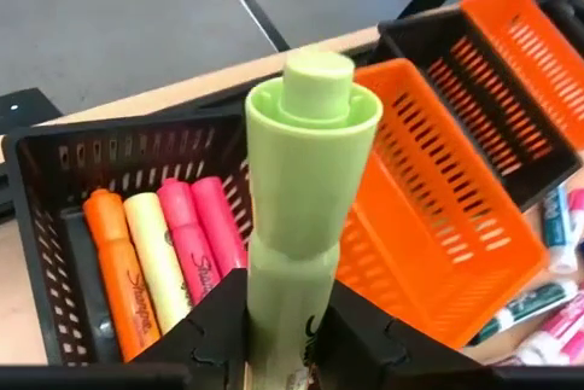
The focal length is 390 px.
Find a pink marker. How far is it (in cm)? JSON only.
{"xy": [188, 239], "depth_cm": 19.6}
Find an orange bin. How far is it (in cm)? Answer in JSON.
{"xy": [443, 252], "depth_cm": 26.8}
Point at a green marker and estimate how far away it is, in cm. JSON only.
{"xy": [311, 112], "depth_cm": 4.8}
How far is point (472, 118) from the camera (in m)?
0.333
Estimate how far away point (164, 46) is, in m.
1.362
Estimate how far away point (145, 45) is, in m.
1.335
